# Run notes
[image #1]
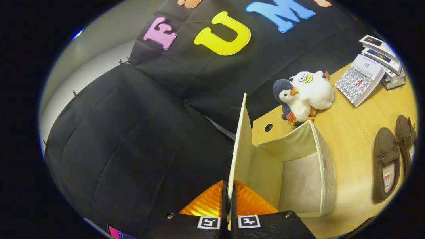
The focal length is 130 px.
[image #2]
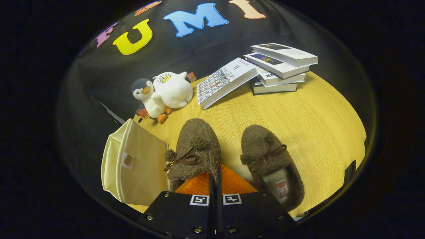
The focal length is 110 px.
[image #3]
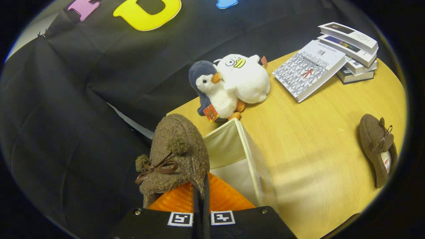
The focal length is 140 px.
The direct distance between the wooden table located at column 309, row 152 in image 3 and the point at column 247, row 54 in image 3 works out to 0.589 m.
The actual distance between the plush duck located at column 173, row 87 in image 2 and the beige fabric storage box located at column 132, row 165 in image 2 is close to 0.349 m.
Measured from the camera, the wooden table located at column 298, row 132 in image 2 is 0.222 m away.
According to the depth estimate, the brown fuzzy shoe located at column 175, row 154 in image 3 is 0.136 m from the camera.
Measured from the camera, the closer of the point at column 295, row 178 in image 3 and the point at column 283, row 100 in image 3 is the point at column 295, row 178 in image 3.
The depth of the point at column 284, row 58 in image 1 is 0.575 m.
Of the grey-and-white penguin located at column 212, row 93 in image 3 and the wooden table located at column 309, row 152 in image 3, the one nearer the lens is the wooden table.
